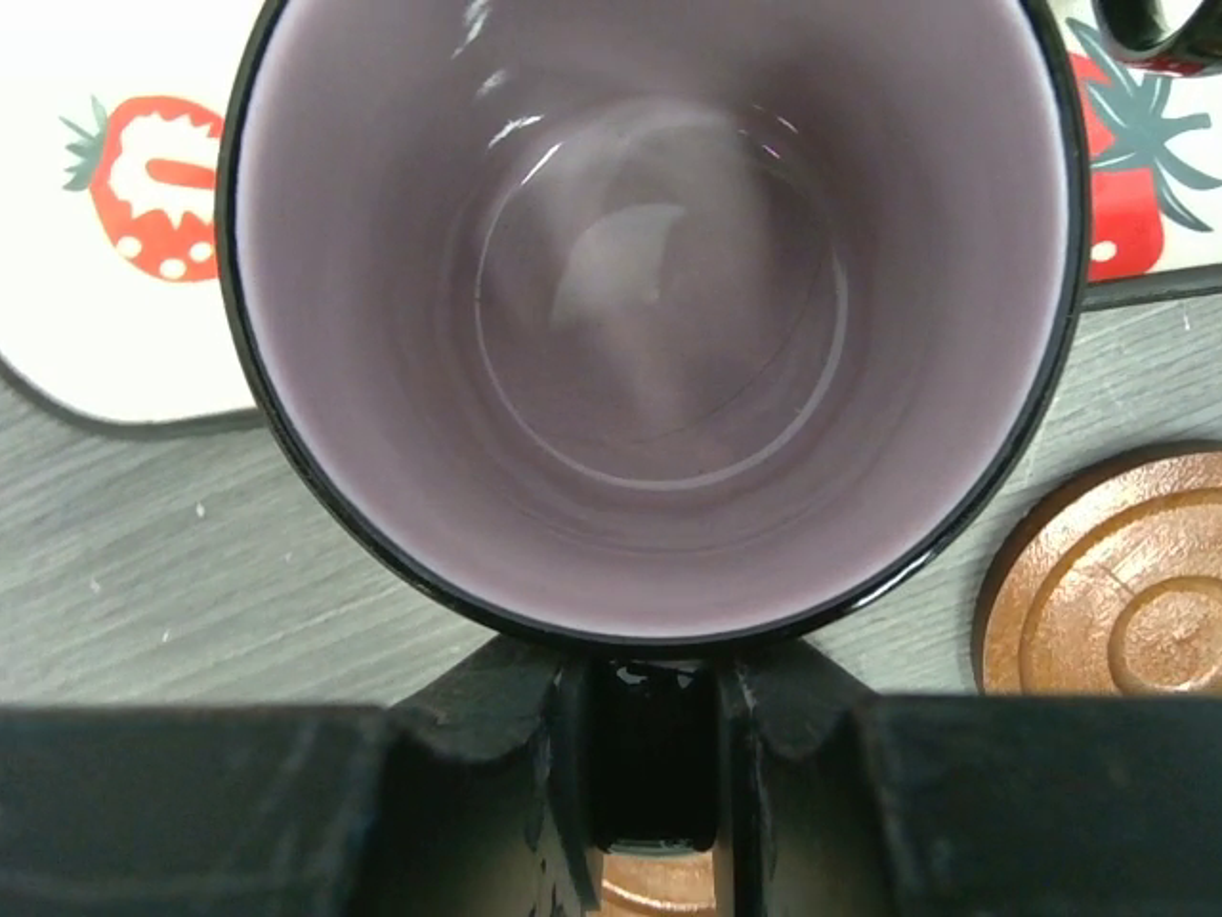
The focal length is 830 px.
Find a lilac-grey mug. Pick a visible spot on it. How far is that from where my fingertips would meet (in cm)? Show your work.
Where the fingertips would meet: at (656, 569), depth ≈ 14.9 cm
Lilac-grey mug: at (652, 247), depth ≈ 16.7 cm
Ahead = object depth - fingertip depth = 16.7 - 14.9 = 1.8 cm
Right of the fingertips ≈ -0.1 cm
Down from the fingertips ≈ -6.3 cm
Total distance = sqrt(ahead^2 + right^2 + down^2) = sqrt(1.8^2 + (-0.1)^2 + (-6.3)^2) = 6.6 cm
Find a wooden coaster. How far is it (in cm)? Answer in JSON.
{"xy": [1198, 574], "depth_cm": 21.5}
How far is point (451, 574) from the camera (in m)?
0.091
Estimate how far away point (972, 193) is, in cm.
10.1
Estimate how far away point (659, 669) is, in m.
0.109
